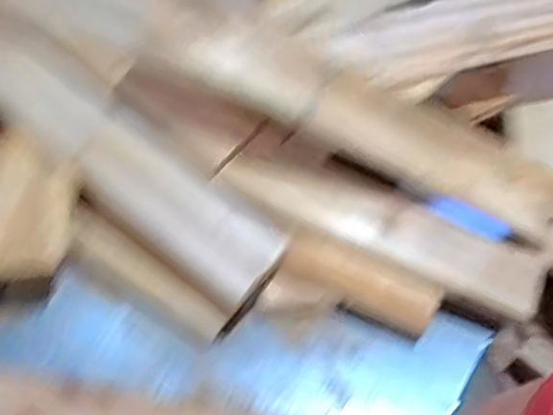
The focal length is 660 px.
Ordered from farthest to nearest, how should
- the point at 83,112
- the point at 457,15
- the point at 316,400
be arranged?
the point at 457,15
the point at 83,112
the point at 316,400

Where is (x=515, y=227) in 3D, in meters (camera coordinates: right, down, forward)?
(0.270, 0.024, 0.763)

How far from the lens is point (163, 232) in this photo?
660 millimetres

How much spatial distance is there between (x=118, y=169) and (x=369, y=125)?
0.895 feet

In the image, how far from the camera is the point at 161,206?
2.169 feet

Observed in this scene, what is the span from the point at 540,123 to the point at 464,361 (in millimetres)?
400

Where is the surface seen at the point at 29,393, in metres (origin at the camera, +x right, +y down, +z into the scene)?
(-0.224, 0.168, 0.572)

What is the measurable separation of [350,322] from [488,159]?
0.24 metres

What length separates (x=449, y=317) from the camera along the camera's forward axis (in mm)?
722

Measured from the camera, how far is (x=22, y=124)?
28.20 inches

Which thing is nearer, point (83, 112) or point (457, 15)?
point (83, 112)

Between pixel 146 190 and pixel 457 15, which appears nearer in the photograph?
pixel 146 190

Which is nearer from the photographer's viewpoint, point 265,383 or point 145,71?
point 265,383

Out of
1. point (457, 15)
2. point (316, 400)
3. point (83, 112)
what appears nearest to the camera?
point (316, 400)

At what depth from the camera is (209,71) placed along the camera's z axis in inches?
27.49

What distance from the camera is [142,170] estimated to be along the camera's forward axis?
681 millimetres

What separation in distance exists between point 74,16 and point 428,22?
1.363 feet

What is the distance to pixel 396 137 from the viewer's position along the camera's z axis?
0.73 m

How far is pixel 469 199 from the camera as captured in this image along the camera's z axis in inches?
29.89

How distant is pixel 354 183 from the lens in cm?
73.4

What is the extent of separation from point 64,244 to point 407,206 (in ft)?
1.23

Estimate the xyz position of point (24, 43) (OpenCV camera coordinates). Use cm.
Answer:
(-28.8, -18.6, 74.6)

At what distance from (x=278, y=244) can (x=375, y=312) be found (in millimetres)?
126
